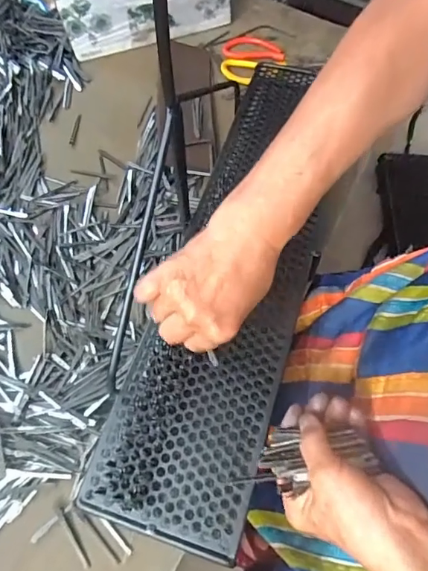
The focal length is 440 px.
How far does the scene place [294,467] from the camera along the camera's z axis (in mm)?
335

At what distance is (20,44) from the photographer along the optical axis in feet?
2.456

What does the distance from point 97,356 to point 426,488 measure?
339 mm

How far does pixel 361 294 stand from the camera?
19.42 inches

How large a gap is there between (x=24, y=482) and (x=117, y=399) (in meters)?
0.136

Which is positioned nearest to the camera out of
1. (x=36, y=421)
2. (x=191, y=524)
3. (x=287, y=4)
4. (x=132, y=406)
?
(x=191, y=524)

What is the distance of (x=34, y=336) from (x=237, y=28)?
60.8 cm

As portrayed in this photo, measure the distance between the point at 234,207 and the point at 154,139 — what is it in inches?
14.28

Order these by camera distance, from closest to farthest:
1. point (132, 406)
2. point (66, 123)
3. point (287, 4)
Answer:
point (132, 406)
point (66, 123)
point (287, 4)

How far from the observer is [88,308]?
539 millimetres

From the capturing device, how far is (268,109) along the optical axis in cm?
59.0

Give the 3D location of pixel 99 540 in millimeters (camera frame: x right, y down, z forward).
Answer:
(-110, 243, 434)

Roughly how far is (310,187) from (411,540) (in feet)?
0.792

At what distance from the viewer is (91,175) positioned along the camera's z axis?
2.068 feet

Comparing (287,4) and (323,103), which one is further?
(287,4)

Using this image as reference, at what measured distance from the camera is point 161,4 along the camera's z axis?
0.989ft

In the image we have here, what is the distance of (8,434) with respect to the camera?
0.462m

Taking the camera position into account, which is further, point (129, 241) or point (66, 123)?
point (66, 123)

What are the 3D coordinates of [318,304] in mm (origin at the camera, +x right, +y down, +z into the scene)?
(128, 21, 536)

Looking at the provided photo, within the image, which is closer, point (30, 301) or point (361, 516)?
point (361, 516)

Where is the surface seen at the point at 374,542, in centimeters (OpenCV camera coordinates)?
(10.2, 16.2, 28.5)

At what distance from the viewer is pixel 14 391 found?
0.487 metres

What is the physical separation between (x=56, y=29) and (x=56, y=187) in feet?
1.094
